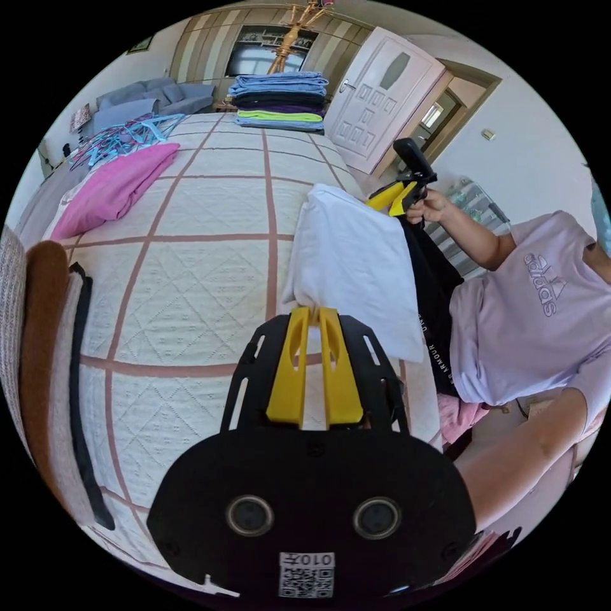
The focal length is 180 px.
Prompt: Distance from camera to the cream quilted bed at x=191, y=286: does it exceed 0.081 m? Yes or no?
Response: yes

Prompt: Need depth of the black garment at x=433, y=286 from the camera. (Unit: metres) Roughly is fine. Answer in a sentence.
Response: It's about 0.41 m away.

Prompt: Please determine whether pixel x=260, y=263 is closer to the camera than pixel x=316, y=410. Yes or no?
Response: no

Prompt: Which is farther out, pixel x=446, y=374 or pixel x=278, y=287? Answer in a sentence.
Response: Pixel x=446, y=374 is further.

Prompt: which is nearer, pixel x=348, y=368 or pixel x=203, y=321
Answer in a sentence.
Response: The nearer one is pixel x=348, y=368.

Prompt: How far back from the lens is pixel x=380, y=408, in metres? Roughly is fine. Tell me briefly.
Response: Depth: 0.06 m.

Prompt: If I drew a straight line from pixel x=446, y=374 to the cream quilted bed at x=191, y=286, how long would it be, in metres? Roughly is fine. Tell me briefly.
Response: Close to 0.57 m.

